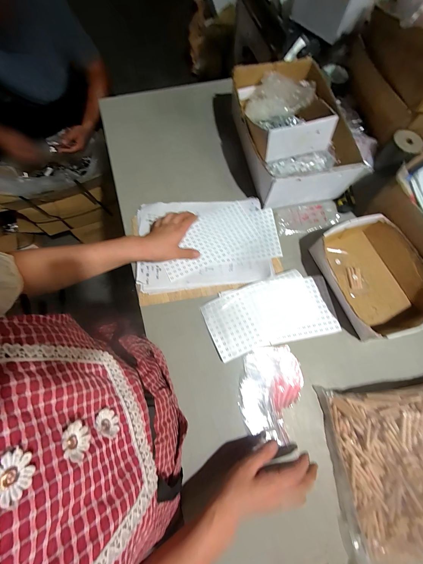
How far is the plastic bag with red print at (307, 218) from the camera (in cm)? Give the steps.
Endpoints: (275, 224), (339, 214)
Real span ≈ 15.7 cm
Span in pixels = √((339 - 275)² + (224 - 214)²) = 65 px
Focal length ≈ 230 px
Distance = focal length × real span / span in pixels = 230 × 15.7 / 65 = 55.6 cm
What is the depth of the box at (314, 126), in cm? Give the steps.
Endpoints: (276, 62), (319, 202)
Real span ≈ 35.5 cm
Span in pixels = √((319 - 276)² + (202 - 62)²) = 146 px
Distance = focal length × real span / span in pixels = 230 × 35.5 / 146 = 55.9 cm
